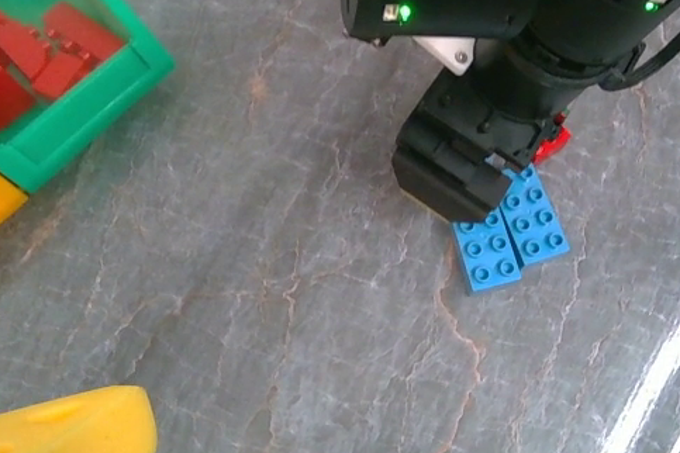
- If a curtain were drawn across the photo starting from the right edge, would the green bin at (x=111, y=93) be hidden before the centre is?
- No.
- If air were blown at the blue legos at (x=511, y=238) from the outside inward toward the photo's middle, which way would the blue legos at (x=511, y=238) be pushed, right or left?
- Left.
- If the hand sits mid-frame, which side of it, right or left, has more room to spare because of the blue legos at (x=511, y=238)?
- Left.
